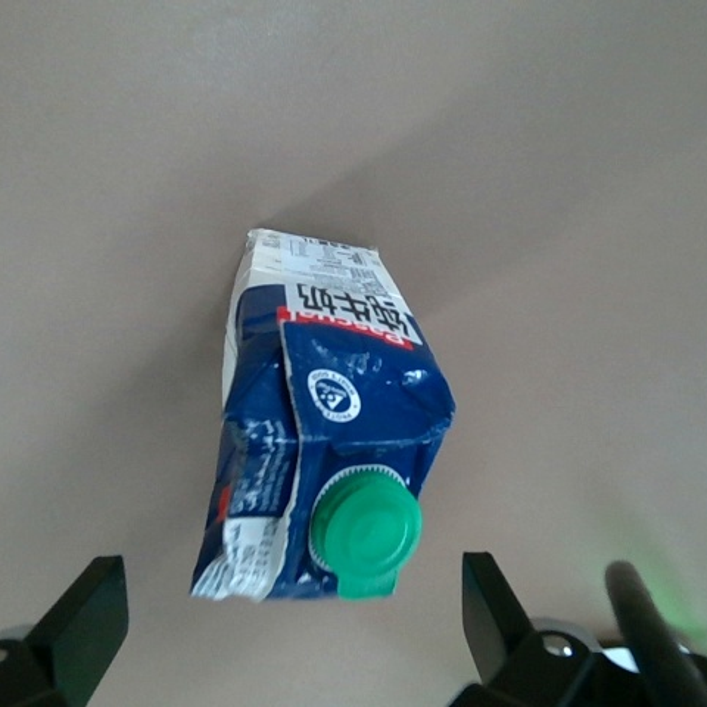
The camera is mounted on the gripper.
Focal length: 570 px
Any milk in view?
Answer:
Yes.
